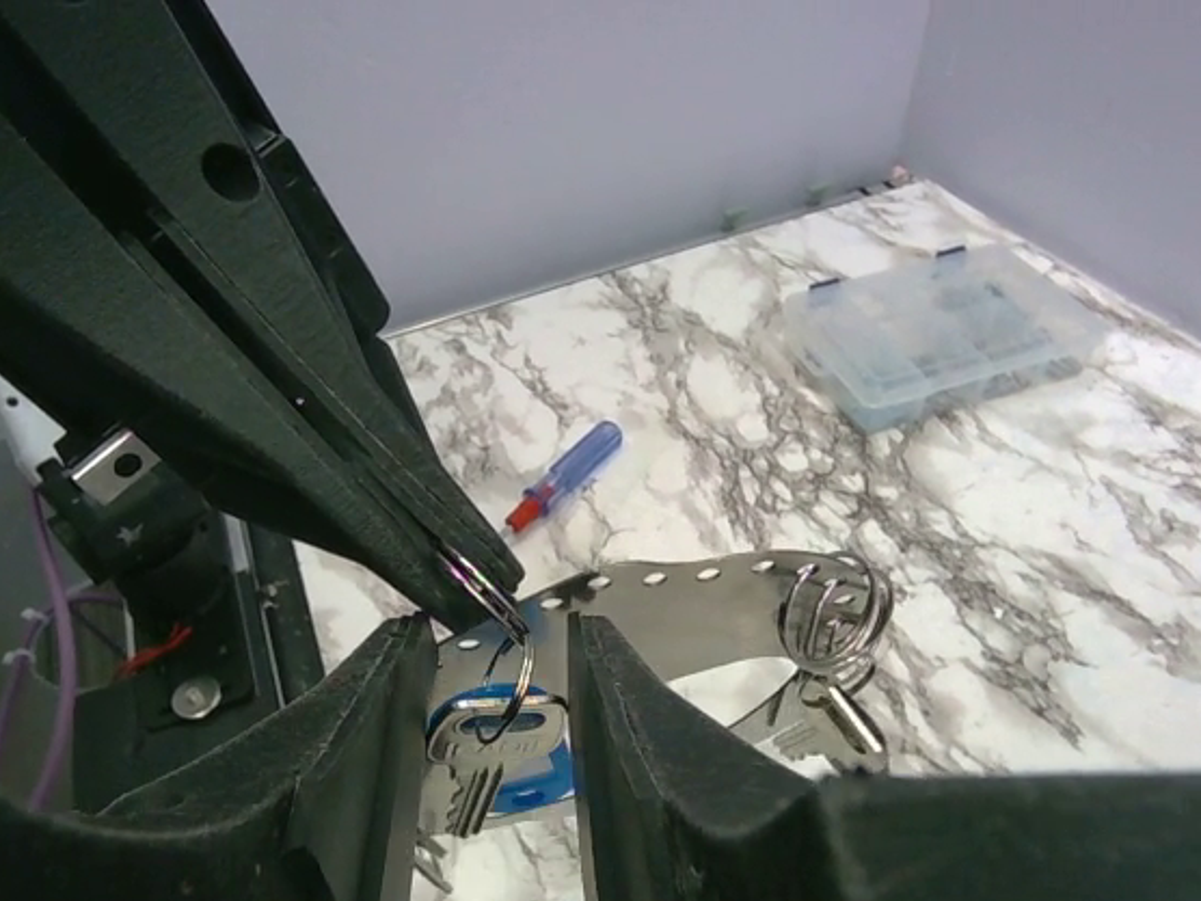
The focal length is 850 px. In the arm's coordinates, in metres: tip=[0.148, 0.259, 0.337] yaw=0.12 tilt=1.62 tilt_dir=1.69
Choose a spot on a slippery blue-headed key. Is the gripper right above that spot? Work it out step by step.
Slippery blue-headed key: pixel (513, 737)
Where the gripper would land: (509, 670)
Error right in the picture ~ 0.000 m
Error up in the picture ~ -0.006 m
Picture right, in the arm's axes = (cos(yaw), sin(yaw)) = (cos(0.12), sin(0.12)) = (0.993, 0.120)
Picture up, in the arm's axes = (-sin(yaw), cos(yaw)) = (-0.120, 0.993)
Move = error right * picture right + error up * picture up = 0.000 * (0.993, 0.120) + (-0.006) * (-0.120, 0.993) = (0.001, -0.006) m
Target = tip + move = (0.148, 0.259) + (0.001, -0.006) = (0.149, 0.253) m
Length of the move = sqrt(0.001**2 + (-0.006)**2) = 0.006 m
Lined up (within 0.02 m)? 0.006 < 0.02, so yes
